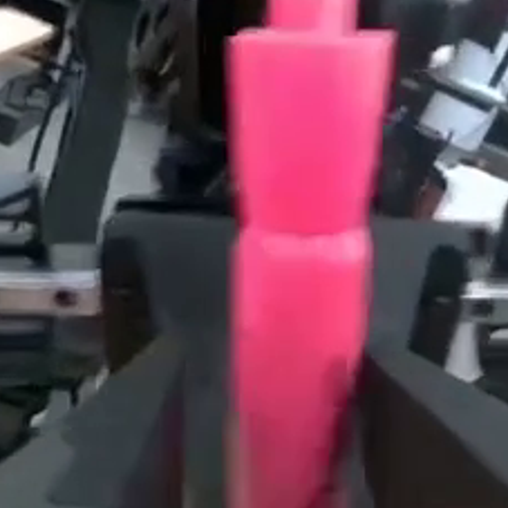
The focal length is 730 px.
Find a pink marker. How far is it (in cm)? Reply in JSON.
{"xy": [309, 66], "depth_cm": 8.7}
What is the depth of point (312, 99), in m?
0.089
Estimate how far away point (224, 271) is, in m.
0.148
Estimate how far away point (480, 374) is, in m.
0.189
